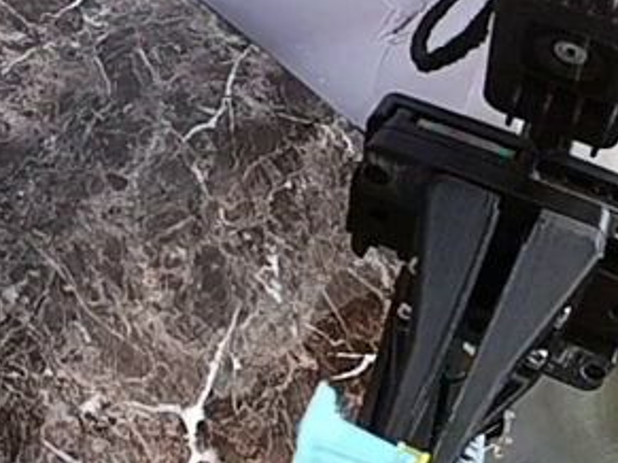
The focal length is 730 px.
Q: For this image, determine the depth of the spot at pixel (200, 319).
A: Approximately 18.9 inches
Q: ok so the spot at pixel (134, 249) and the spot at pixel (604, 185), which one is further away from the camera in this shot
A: The spot at pixel (134, 249)
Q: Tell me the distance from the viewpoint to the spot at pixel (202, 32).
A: Approximately 27.0 inches
